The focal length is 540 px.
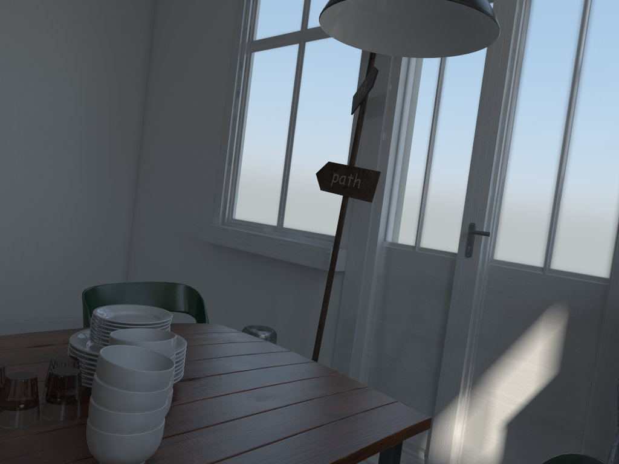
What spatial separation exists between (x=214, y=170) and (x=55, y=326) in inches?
85.2

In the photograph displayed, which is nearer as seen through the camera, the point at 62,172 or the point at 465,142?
the point at 465,142

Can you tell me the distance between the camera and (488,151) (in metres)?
2.64

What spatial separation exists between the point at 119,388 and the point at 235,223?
10.7ft

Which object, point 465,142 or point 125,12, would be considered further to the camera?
point 125,12

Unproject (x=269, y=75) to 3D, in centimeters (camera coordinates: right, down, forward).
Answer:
(-30, -125, 401)

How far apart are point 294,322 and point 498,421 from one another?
57.8 inches

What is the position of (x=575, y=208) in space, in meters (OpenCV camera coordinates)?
(1.20, -0.15, 2.41)

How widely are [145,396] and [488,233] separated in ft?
6.55

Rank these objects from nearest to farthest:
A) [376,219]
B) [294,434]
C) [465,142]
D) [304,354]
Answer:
[294,434]
[465,142]
[376,219]
[304,354]

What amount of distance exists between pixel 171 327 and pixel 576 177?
6.15 feet

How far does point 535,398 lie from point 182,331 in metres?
1.64

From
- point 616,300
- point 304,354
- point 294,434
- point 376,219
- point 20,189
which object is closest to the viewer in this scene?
point 294,434

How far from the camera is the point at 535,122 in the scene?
256cm

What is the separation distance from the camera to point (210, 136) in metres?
4.43

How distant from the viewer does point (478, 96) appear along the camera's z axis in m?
2.78

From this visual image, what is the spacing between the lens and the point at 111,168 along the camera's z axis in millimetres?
5147

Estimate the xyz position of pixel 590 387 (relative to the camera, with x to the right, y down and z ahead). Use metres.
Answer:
(1.22, 0.63, 2.31)

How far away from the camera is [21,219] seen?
4656 millimetres

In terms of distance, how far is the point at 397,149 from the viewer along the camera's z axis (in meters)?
3.13

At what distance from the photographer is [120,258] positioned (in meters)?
5.33

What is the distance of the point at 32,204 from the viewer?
470 cm

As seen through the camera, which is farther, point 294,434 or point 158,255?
point 158,255
